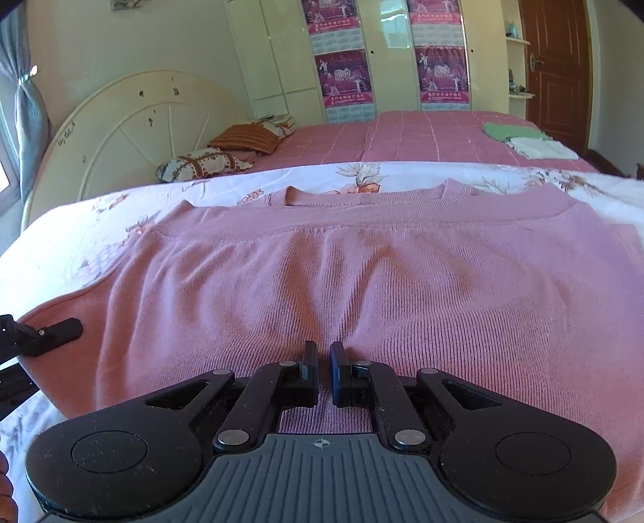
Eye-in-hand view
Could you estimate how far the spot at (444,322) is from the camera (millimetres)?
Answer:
135 mm
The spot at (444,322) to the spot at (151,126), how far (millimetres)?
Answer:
1529 mm
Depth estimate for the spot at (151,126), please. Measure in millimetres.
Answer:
1135 mm
